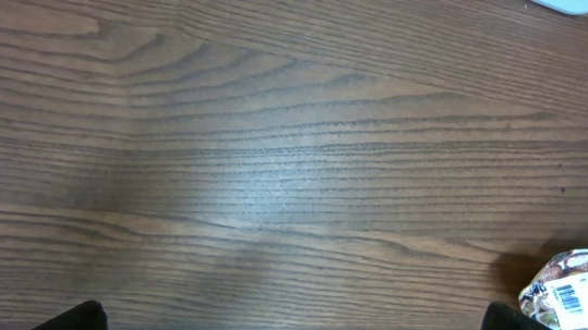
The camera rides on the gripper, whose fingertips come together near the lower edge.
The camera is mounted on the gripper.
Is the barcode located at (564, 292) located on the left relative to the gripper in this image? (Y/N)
N.
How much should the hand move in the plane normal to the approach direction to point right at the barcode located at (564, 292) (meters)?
right 0.204, down 0.106
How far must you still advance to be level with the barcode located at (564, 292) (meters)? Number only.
0.132
